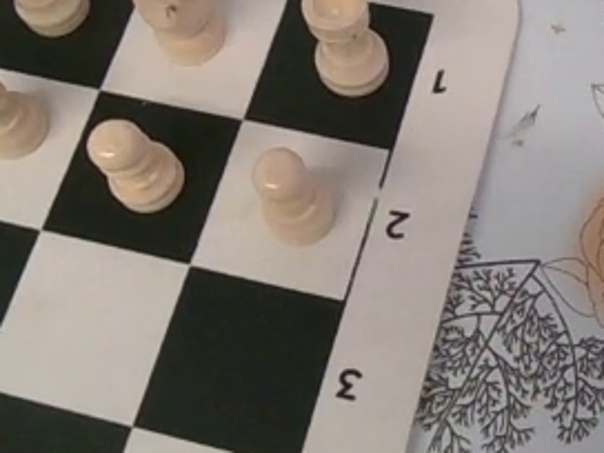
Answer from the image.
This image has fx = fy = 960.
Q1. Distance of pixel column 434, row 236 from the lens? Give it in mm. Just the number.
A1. 214

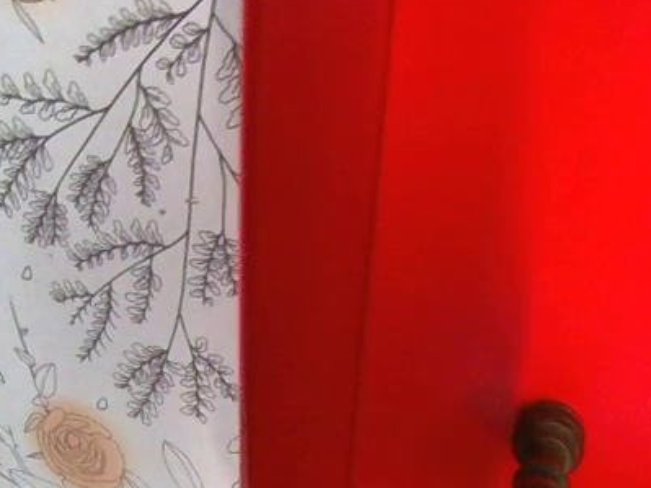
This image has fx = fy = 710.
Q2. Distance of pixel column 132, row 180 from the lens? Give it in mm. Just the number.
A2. 163

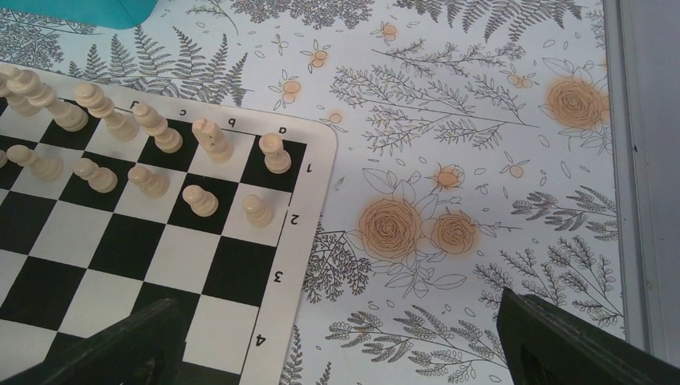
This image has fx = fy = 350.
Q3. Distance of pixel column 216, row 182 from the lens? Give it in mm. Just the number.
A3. 231

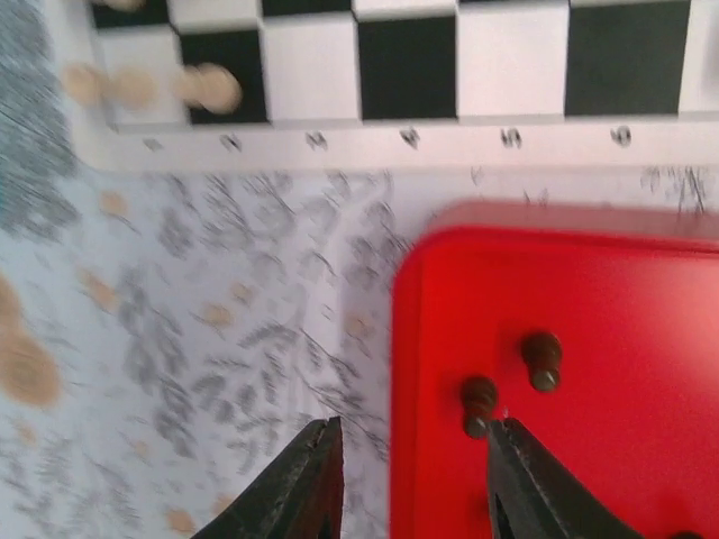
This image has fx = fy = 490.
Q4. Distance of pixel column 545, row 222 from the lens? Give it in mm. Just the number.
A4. 141

